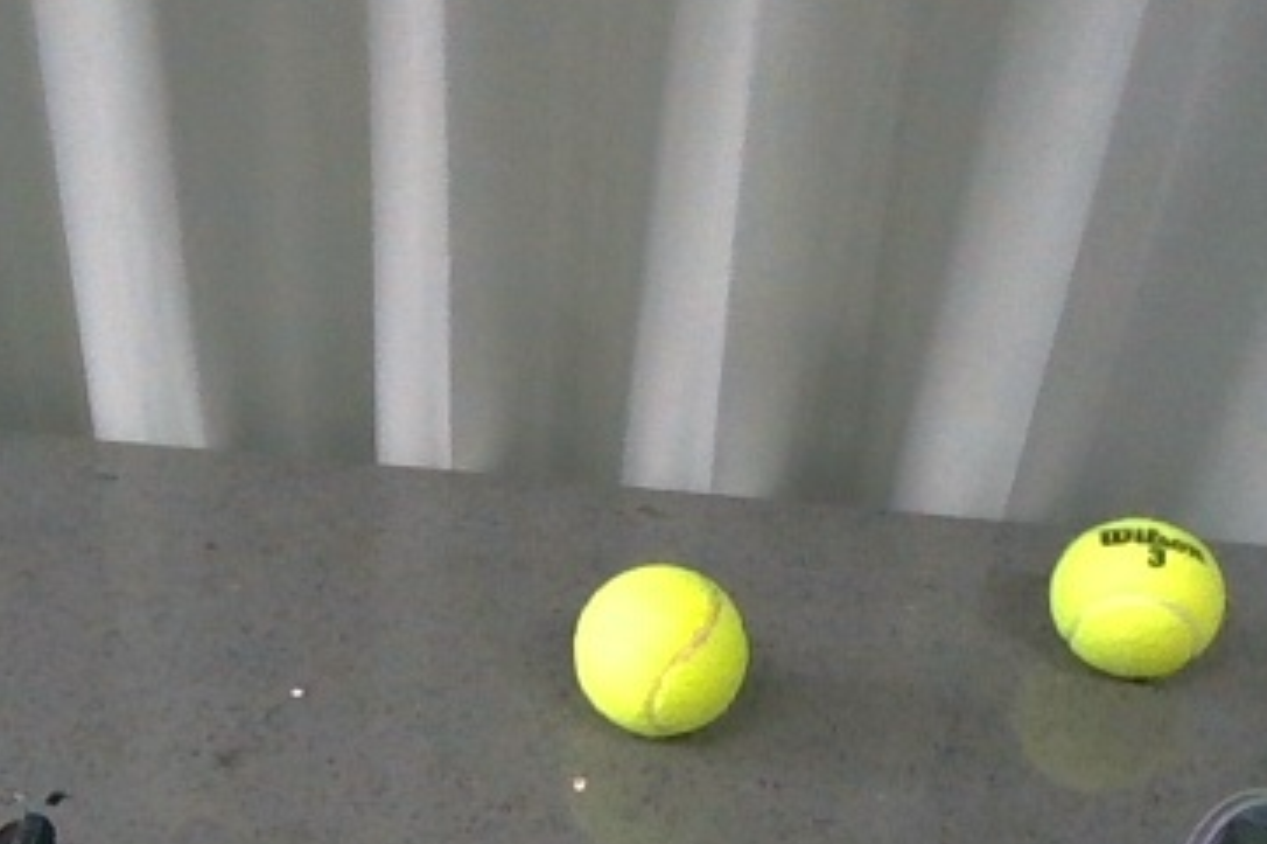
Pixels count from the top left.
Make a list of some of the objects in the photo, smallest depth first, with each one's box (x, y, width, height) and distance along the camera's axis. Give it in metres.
yellow tennis ball: [574, 564, 175, 175]; 0.526 m
yellow tennis ball: [1050, 518, 175, 161]; 0.579 m

